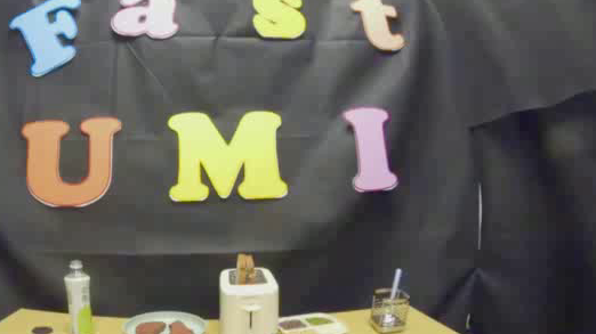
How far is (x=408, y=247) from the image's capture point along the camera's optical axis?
1.188m

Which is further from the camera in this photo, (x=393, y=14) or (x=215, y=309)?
(x=393, y=14)

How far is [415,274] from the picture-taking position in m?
1.183

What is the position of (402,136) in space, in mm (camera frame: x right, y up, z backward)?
(367, 123, -1232)

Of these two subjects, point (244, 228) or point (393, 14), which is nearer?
point (244, 228)

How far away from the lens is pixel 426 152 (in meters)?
1.250

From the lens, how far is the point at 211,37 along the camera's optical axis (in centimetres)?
110.4

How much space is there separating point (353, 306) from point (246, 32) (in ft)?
3.515

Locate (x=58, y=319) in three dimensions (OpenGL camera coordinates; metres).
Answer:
(-0.599, -0.467, -0.732)

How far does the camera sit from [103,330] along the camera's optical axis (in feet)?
2.384

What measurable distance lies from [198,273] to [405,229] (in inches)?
27.31

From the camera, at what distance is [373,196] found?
1175mm

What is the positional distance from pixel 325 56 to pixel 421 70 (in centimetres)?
39.0

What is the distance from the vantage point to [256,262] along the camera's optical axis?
3.404 feet

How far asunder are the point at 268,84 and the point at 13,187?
869 millimetres

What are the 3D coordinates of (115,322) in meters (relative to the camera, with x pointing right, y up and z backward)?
(-0.452, -0.471, -0.794)

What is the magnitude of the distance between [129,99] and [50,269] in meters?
0.638

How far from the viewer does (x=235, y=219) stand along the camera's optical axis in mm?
1043

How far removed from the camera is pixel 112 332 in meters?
0.719

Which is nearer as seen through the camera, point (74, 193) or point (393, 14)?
point (74, 193)

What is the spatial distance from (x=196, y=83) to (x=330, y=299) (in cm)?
86.9
